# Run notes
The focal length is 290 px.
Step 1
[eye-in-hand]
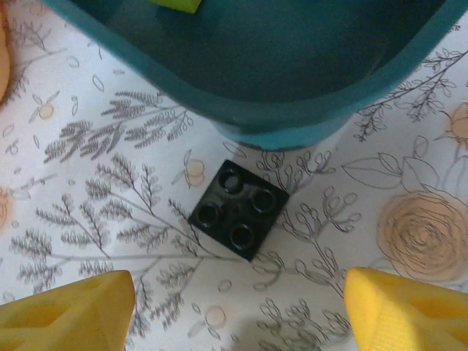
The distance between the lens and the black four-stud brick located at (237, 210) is 116 millimetres.
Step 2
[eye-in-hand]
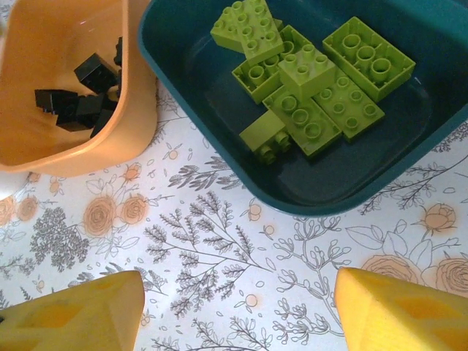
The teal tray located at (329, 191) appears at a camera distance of 217 millimetres.
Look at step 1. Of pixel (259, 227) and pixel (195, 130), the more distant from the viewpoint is pixel (195, 130).
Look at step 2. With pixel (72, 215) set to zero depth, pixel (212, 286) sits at -69 millimetres.
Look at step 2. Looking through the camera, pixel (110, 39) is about 349 millimetres away.
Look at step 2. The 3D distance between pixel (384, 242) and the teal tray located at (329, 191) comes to 51 millimetres.
